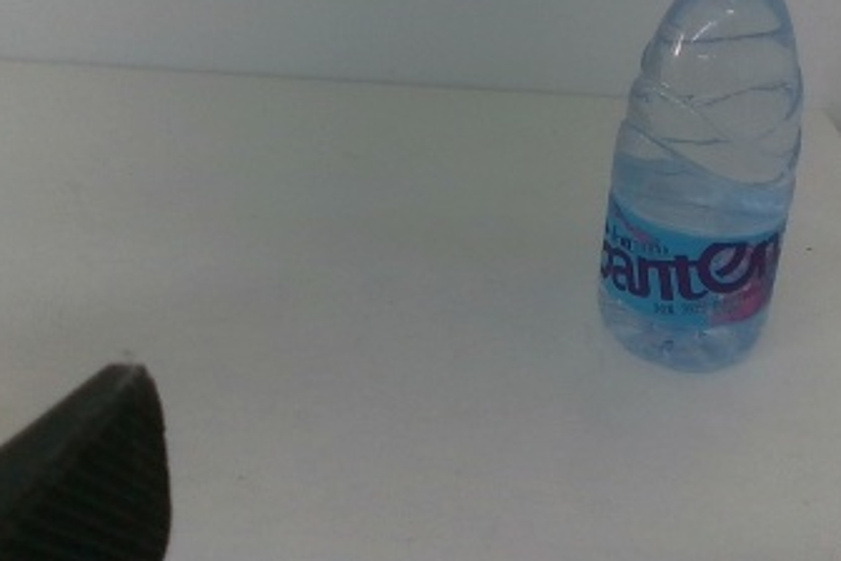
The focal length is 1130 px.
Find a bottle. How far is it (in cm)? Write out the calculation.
Pixel: (707, 146)
Endpoints: (621, 127), (797, 152)
Apparent size = sqrt((797 - 621)**2 + (152 - 127)**2) = 178 px
Physical size ~ 5.8 cm
Distance from the camera = focal length * physical size / apparent size = 1130 * 5.8 / 178 = 36.8 cm
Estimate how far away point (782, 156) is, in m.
0.378
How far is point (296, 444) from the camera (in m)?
0.368
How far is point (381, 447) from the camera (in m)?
0.370
